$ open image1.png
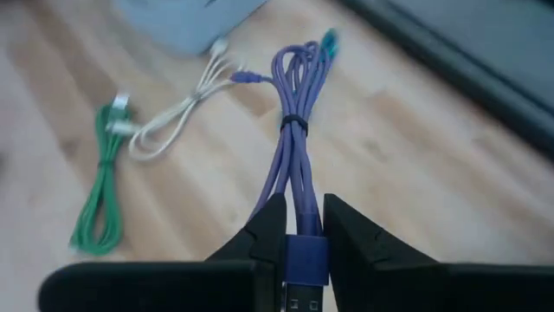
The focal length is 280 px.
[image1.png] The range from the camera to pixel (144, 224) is twenty-six centimetres.
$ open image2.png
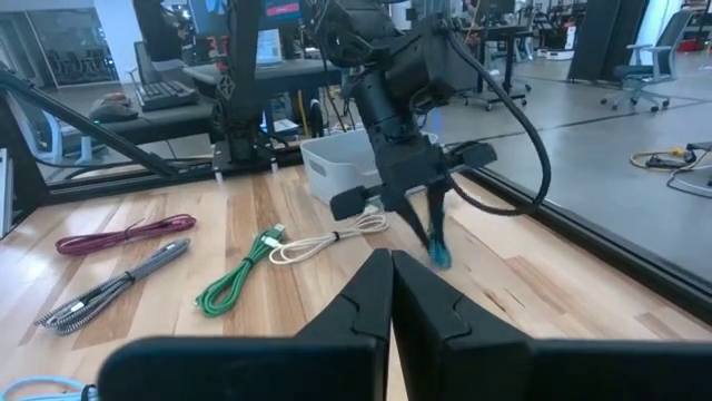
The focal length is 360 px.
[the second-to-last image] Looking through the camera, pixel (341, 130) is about thirty-three centimetres away.
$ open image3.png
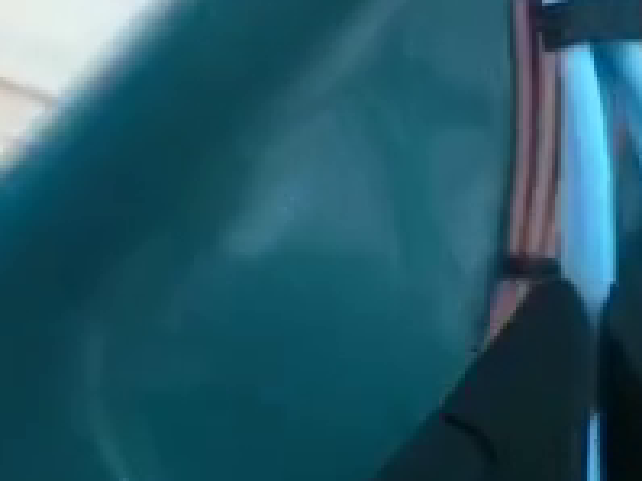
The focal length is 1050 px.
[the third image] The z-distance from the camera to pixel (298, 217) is eighteen centimetres.
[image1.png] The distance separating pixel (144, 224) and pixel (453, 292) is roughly twenty-seven centimetres.
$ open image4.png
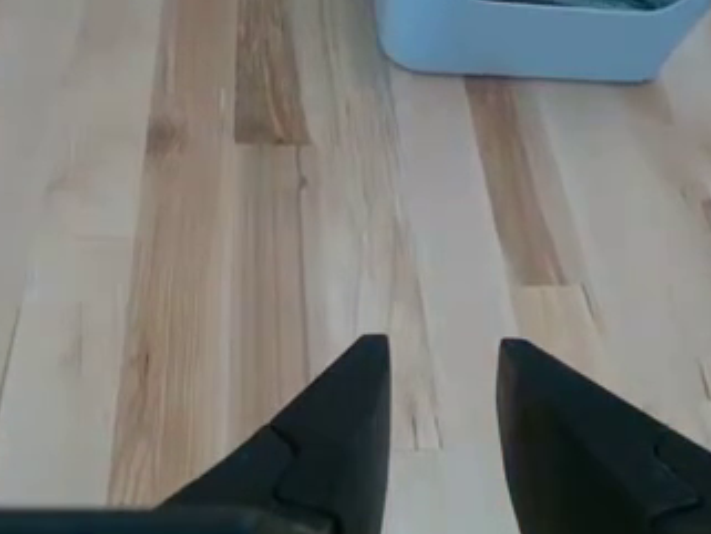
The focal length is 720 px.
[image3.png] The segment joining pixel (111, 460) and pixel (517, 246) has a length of seven centimetres.
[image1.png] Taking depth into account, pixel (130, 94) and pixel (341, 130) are twenty-five centimetres apart.
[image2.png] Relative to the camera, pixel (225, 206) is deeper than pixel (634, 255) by twenty-one centimetres.
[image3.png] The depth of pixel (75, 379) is eighteen centimetres.
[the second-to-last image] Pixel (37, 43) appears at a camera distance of eighteen centimetres.
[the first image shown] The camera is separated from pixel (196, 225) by twenty-six centimetres.
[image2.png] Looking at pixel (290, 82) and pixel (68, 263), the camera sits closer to pixel (68, 263).
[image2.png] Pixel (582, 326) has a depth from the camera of thirty-two centimetres.
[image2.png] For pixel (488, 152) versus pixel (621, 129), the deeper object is pixel (621, 129).
